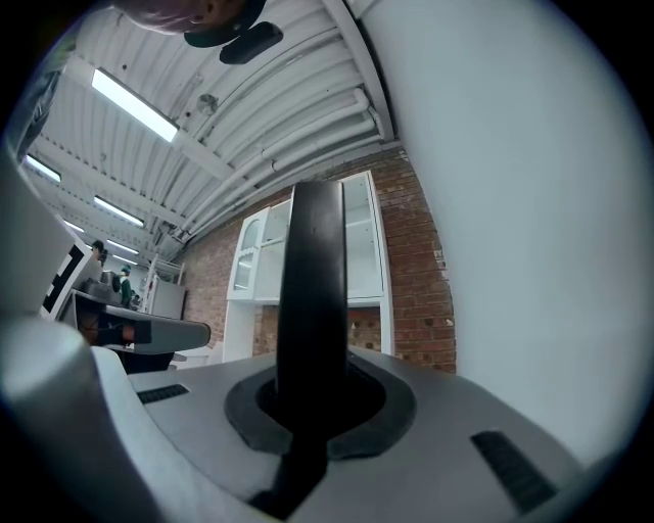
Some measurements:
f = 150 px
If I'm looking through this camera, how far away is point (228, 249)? 180.4 cm
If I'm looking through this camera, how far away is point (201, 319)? 166.9 cm
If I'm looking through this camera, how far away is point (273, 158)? 132.7 cm
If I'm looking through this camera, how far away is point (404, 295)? 76.2 cm
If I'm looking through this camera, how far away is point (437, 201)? 67.4 cm
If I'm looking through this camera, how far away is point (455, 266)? 58.7 cm
